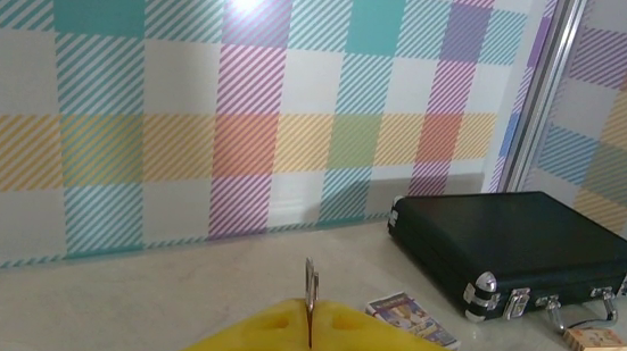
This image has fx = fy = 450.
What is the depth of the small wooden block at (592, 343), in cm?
48.9
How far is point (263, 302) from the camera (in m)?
0.494
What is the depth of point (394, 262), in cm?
60.5
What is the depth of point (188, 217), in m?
0.598
